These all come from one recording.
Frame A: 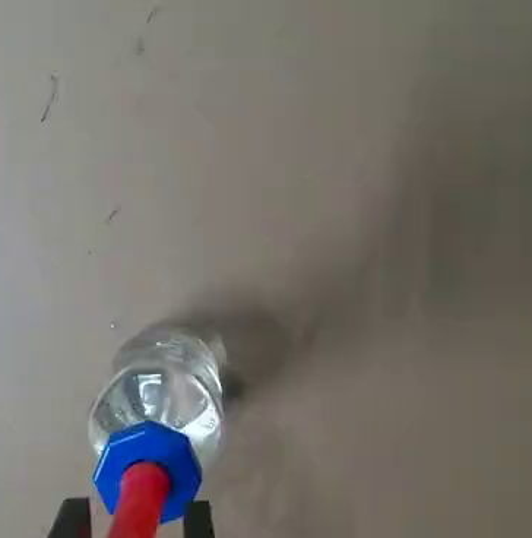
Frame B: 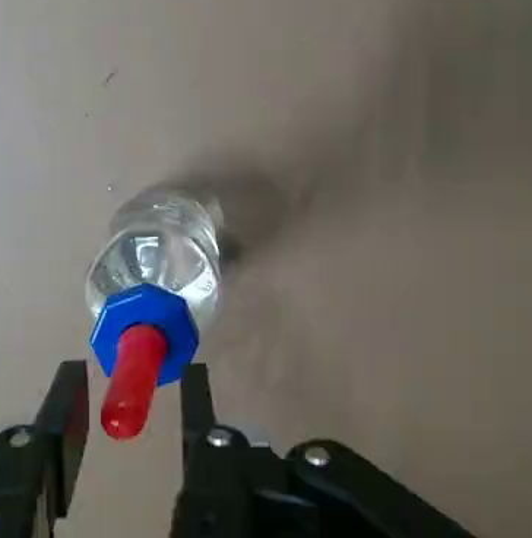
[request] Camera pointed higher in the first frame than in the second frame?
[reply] Yes.
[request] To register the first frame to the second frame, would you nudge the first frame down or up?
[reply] Up.
